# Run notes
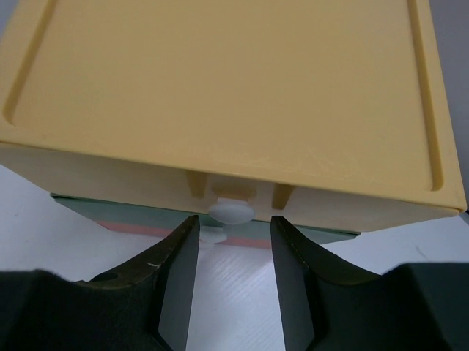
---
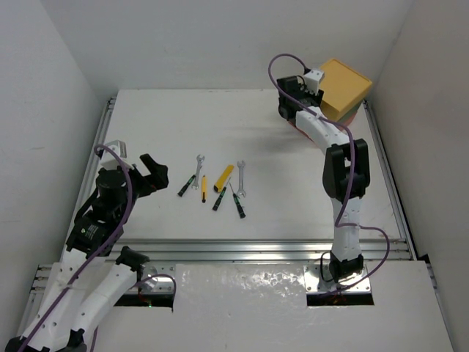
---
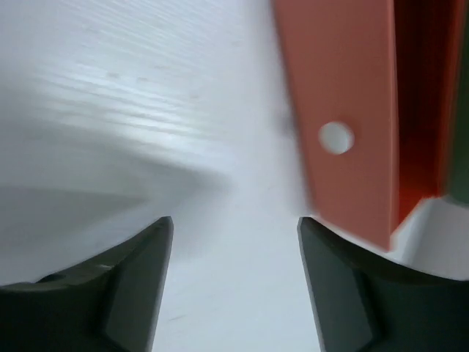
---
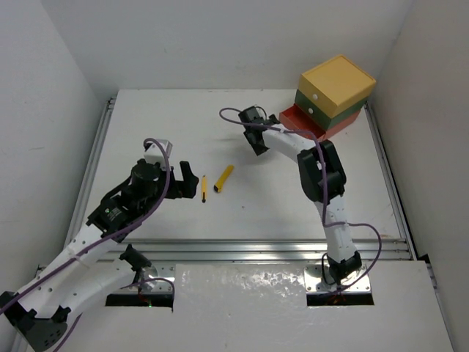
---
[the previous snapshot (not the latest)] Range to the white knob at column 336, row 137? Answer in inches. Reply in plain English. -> The distance from the camera to the white knob at column 336, row 137 is 7.3in.
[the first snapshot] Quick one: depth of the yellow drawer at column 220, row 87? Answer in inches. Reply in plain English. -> From the lens, the yellow drawer at column 220, row 87 is about 4.8in away.
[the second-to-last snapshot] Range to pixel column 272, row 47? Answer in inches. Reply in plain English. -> Pixel column 272, row 47 appears at a camera distance of 7.3in.
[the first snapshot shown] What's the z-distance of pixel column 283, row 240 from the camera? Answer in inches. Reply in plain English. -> The estimated depth of pixel column 283, row 240 from the camera is 4.3in.
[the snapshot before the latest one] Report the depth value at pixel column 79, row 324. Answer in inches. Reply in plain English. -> Pixel column 79, row 324 lies at roughly 2.4in from the camera.
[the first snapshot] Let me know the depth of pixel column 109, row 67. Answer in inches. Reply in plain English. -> In camera coordinates, pixel column 109, row 67 has a depth of 4.6in.
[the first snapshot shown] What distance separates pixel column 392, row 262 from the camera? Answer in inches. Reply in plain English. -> The distance between the lens and pixel column 392, row 262 is 13.3in.
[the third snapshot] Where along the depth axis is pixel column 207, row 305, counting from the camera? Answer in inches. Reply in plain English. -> Pixel column 207, row 305 is at a depth of 8.1in.
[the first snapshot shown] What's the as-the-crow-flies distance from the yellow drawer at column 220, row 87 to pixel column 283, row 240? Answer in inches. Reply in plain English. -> The distance from the yellow drawer at column 220, row 87 to pixel column 283, row 240 is 2.6in.
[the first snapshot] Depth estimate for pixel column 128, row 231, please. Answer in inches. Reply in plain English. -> Looking through the camera, pixel column 128, row 231 is about 11.1in away.
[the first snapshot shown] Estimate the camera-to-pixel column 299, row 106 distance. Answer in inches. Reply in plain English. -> In camera coordinates, pixel column 299, row 106 has a depth of 4.8in.
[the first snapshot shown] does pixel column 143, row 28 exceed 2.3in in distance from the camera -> Yep
